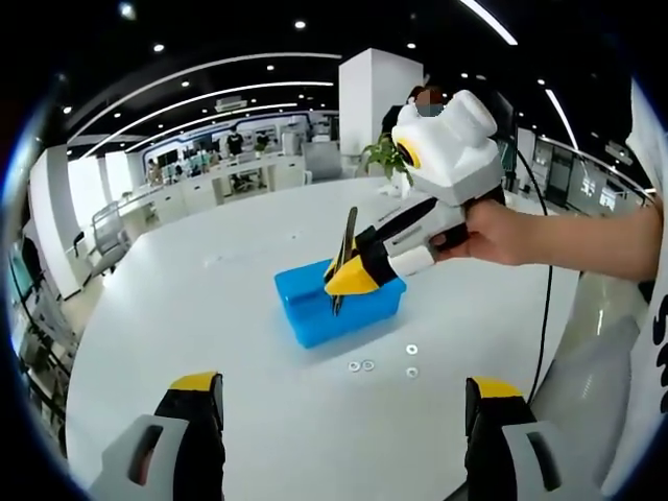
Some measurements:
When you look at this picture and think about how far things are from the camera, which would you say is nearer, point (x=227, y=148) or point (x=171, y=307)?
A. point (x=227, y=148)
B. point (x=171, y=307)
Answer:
B
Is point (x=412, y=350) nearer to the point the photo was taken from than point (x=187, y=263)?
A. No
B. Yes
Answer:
B
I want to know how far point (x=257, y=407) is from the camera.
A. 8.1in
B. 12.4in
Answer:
A
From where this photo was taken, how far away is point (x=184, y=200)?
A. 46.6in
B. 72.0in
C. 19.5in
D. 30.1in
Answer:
B
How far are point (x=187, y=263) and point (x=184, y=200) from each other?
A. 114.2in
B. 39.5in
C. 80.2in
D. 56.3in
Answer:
C
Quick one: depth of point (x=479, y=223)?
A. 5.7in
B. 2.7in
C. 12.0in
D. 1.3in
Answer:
A
